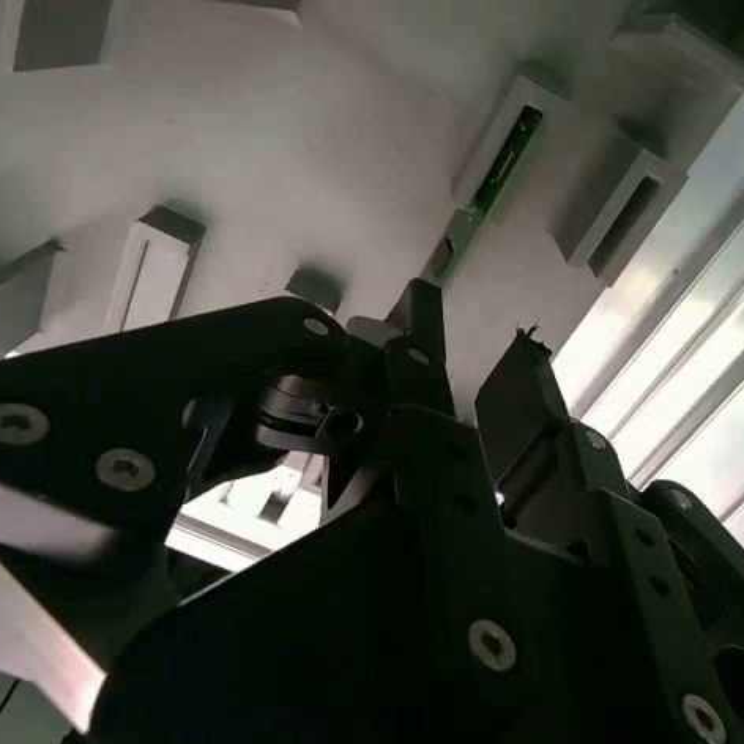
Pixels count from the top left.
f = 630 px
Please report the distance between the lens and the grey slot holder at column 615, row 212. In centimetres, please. The camera sees the grey slot holder at column 615, row 212 at a depth of 16.5 centimetres.
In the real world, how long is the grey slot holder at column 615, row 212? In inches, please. Lengthwise, the grey slot holder at column 615, row 212 comes in at around 1.3 inches.
